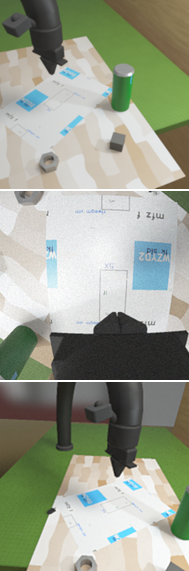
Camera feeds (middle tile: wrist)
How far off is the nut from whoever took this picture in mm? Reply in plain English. The depth of the nut is 215 mm.
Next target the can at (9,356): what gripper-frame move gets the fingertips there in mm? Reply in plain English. Expressed in the hand's own frame, the displacement to the can at (9,356) is 146 mm left, 74 mm down and 8 mm forward.
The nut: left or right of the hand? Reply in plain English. To bring the tool in line with the nut, nudge it left.
